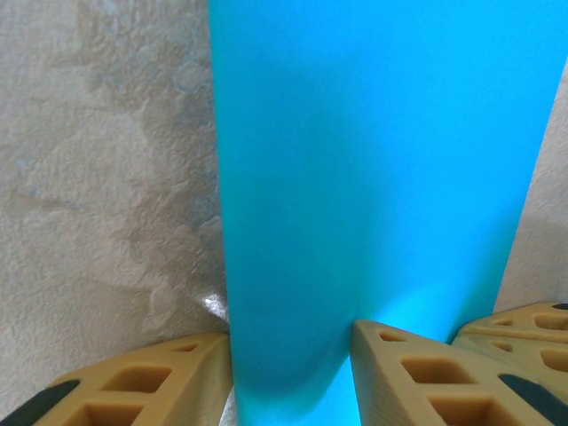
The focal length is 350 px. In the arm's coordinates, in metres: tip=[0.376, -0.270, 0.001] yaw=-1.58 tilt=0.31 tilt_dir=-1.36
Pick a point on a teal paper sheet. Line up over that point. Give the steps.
Teal paper sheet: at (374, 177)
Going straight down, the gripper lands at: (283, 337)
Error right in the image ≈ 0.022 m
Error up in the image ≈ 0.044 m
Image right, in the arm's axes = (cos(yaw), sin(yaw)) = (cos(-1.58), sin(-1.58)) = (-0.009, -1.000)
Image up, in the arm's axes = (-sin(yaw), cos(yaw)) = (1.000, -0.009)
Move = error right × image right + error up × image up = 0.022 × (-0.009, -1.000) + 0.044 × (1.000, -0.009) = (0.044, -0.022) m
New position = tip + move = (0.376, -0.270) + (0.044, -0.022) = (0.420, -0.292) m
Distance to move = √(0.044² + (-0.022)²) = 0.049 m
Lined up already (within 0.02 m)? 0.049 ≥ 0.02, so no
